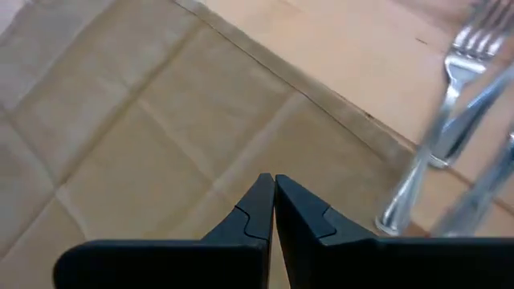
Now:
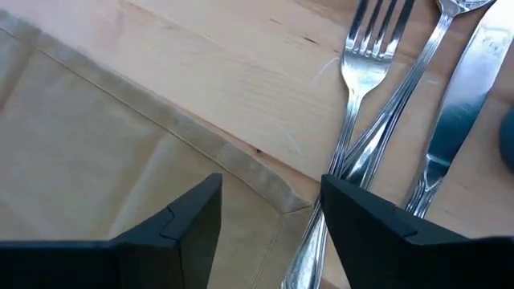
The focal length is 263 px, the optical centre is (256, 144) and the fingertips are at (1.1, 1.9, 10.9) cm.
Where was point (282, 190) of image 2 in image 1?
[386, 144]
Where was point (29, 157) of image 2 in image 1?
[185, 97]
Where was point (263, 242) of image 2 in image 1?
[365, 180]
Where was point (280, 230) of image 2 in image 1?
[381, 173]
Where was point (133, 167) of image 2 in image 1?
[266, 113]
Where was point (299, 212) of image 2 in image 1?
[400, 160]
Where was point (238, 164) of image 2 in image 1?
[353, 121]
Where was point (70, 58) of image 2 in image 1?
[229, 31]
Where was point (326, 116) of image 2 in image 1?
[427, 97]
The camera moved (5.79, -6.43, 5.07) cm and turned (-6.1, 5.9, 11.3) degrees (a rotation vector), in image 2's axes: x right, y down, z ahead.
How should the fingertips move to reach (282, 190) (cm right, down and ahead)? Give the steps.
Same point in image 1: (386, 144)
Lens distortion: small
With the camera's turn undone = (386, 144) rotated by (6.1, -5.9, -11.3) degrees = (350, 95)
Parallax in y = 95 − 190 = -95 px
Pixels from centre = 95 − 144 = -49 px
Depth = (focal length × move down − pixels from centre × move ahead) ÷ parallax = (263 × (-6.43) − (-49) × 5.07) ÷ (-95) = (-1691.09 − (-248.43)) ÷ (-95) = -1442.66 ÷ (-95) = 15.2 cm
Right of the camera = (x − centre x) × depth ÷ focal length = (282 − 256) × 15.2 ÷ 263 = 1.5 cm
Down from the camera = (y − centre y) × depth ÷ focal length = (190 − 144) × 15.2 ÷ 263 = 2.7 cm
Offset = (right, down, depth) − fingertips = (1.5, 2.7, 15.2) − (1.1, 1.9, 10.9) = (0.4, 0.8, 4.3) cm
Would the fingertips close on that exact spot? no
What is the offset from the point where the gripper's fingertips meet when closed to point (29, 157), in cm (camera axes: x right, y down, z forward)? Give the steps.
Same point in image 1: (185, 97)
Lens distortion: small
With the camera's turn undone = (185, 97) rotated by (6.1, -5.9, -11.3) degrees = (142, 84)
Parallax in x = 142 − 29 = 113 px
Pixels from centre = 142 − 256 = -114 px
Depth = (focal length × move right − pixels from centre × move ahead) ÷ parallax = (263 × 5.79 − (-114) × 5.07) ÷ 113 = (1522.77 − (-577.98)) ÷ 113 = 2100.75 ÷ 113 = 18.6 cm
Right of the camera ≈ -16.3 cm
Down from the camera ≈ 0.9 cm
Offset = (right, down, depth) − fingertips = (-16.3, 0.9, 18.6) − (1.1, 1.9, 10.9) = (-17.4, -1.0, 7.7) cm
Would the fingertips close on that exact spot? no
